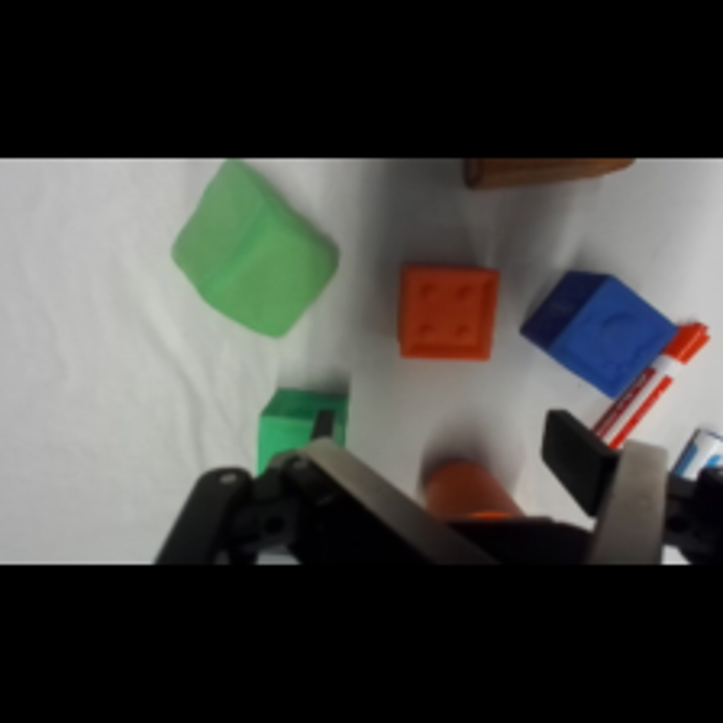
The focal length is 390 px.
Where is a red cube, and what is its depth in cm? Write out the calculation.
Pixel: (447, 311)
Edges: (398, 308), (491, 315)
Apparent size = √((491 - 398)² + (315 - 308)²) = 93 px
Actual size ≈ 5.7 cm
Distance from the camera = focal length · actual size / apparent size = 390 · 5.7 / 93 = 23.9 cm
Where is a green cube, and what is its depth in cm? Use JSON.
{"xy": [301, 427], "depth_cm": 25.9}
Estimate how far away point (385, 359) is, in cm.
29.8
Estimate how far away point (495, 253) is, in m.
0.28
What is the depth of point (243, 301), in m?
0.25
